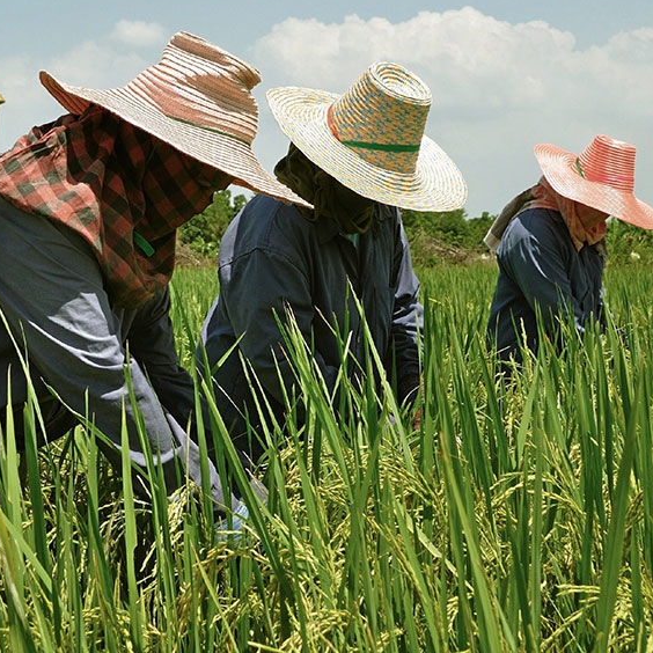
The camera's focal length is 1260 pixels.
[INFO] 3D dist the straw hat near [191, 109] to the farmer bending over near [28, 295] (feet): 1.2
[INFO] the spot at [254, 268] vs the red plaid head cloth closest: red plaid head cloth
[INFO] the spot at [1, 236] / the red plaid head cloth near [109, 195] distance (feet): 0.5
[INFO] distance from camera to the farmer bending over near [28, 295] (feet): 5.4
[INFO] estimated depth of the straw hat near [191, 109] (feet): 5.9
